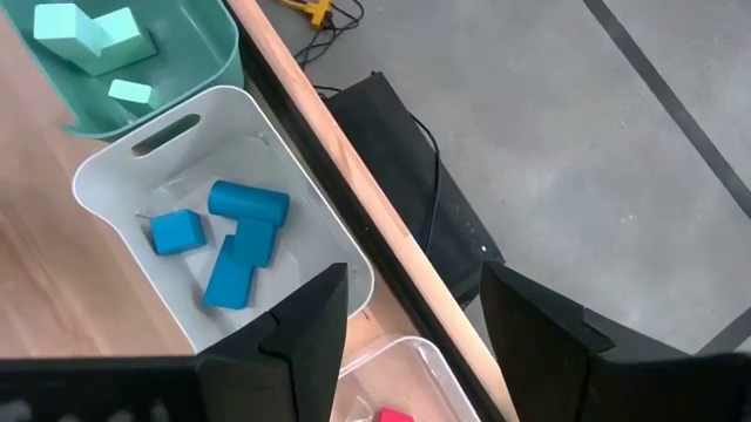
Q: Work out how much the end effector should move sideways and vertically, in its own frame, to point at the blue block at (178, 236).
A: left 17.6 centimeters / down 6.9 centimeters
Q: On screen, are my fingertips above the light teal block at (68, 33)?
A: no
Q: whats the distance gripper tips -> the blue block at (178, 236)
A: about 26.2 centimeters
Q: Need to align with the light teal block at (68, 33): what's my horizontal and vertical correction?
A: left 25.3 centimeters / up 8.2 centimeters
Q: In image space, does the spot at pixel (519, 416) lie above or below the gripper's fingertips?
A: below
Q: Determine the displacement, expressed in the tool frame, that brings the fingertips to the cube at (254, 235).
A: left 12.0 centimeters / down 7.4 centimeters / forward 19.4 centimeters
